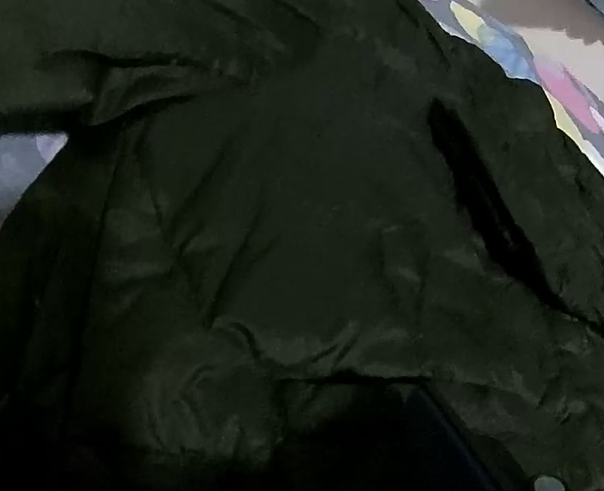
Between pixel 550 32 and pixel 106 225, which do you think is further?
pixel 550 32

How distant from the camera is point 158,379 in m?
0.103

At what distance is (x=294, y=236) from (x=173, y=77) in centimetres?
8.0

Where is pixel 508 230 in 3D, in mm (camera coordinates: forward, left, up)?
(226, -109, 9)

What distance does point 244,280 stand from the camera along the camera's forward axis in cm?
13.2

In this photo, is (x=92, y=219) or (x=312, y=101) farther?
(x=312, y=101)

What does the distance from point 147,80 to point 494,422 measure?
0.174 metres

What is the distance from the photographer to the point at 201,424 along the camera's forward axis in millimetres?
101

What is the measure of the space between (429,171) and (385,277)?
0.095 m

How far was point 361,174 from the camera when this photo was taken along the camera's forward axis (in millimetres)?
196

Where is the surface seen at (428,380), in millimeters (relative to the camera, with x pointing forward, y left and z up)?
(139, -41, -42)

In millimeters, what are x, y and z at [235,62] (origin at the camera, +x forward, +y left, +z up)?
(193, 27, 81)

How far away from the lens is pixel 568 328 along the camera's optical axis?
0.778 ft

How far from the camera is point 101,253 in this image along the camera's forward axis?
0.120 m

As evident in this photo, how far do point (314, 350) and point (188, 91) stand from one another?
0.110 metres

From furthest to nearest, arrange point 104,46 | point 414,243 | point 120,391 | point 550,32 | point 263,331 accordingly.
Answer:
point 550,32 > point 414,243 > point 104,46 > point 263,331 > point 120,391

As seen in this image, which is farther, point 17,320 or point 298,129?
point 298,129

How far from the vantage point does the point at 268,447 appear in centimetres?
10.6

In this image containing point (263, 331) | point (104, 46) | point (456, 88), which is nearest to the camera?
point (263, 331)

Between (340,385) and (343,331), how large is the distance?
18mm

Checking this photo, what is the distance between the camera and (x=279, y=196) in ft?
0.530

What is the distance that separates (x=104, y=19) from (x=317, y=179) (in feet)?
0.351

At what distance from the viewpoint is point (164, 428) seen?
0.097 meters
